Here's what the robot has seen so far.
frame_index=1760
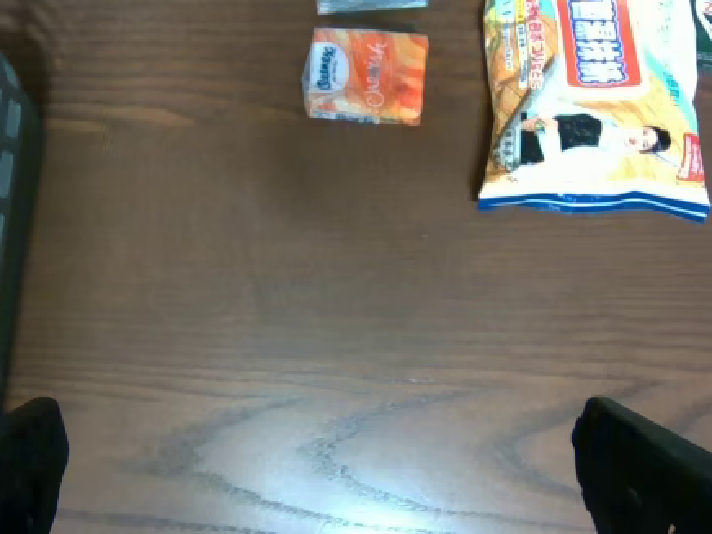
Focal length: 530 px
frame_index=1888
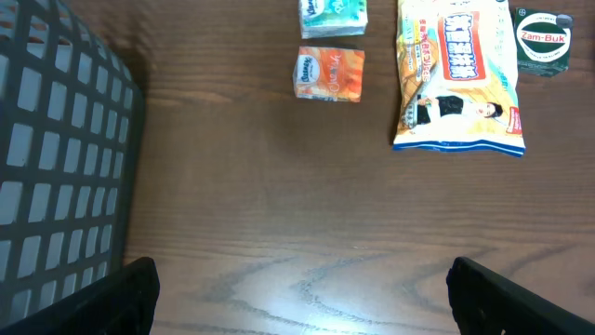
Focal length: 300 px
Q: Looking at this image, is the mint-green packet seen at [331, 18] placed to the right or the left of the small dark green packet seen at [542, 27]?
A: Left
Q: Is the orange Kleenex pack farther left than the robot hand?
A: No
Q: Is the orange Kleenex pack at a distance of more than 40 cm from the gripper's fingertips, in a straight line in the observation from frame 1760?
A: No
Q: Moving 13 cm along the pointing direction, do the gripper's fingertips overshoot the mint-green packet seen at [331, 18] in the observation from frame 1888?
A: No
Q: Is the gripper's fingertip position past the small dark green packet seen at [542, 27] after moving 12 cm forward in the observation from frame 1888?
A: No
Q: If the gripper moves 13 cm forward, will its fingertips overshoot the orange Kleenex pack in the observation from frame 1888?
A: No
